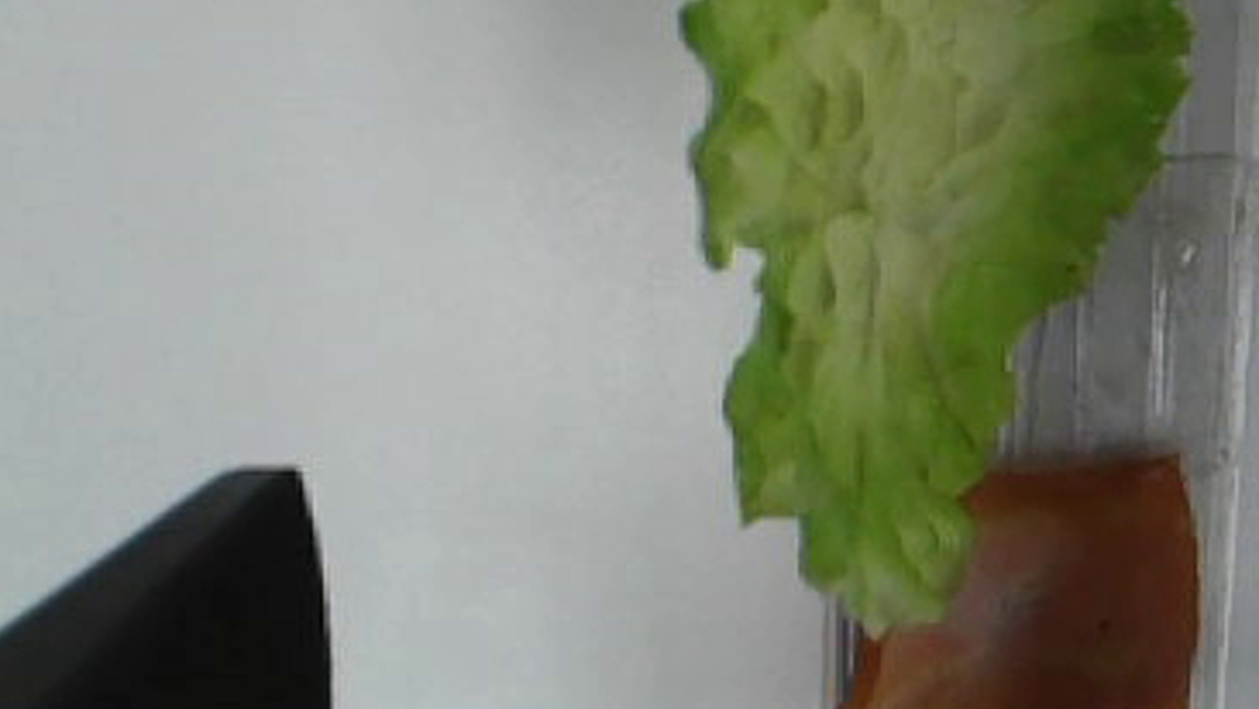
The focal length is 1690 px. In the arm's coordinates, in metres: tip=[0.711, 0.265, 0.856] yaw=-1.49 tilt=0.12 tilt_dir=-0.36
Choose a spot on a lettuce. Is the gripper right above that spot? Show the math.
Lettuce: pixel (944, 101)
Spot straight below the gripper: (834, 325)
Error right in the picture ≈ 0.016 m
Error up in the picture ≈ 0.012 m
Picture right, in the arm's axes = (cos(yaw), sin(yaw)) = (cos(-1.49), sin(-1.49)) = (0.081, -0.997)
Picture up, in the arm's axes = (-sin(yaw), cos(yaw)) = (0.997, 0.081)
Move = error right × picture right + error up × picture up = 0.016 × (0.081, -0.997) + 0.012 × (0.997, 0.081) = (0.013, -0.015) m
New position = tip + move = (0.711, 0.265) + (0.013, -0.015) = (0.724, 0.250) m
Distance to move = √(0.013² + (-0.015)²) = 0.01985 m
Lined up (within 0.02 m)? 0.01985 < 0.02, so yes
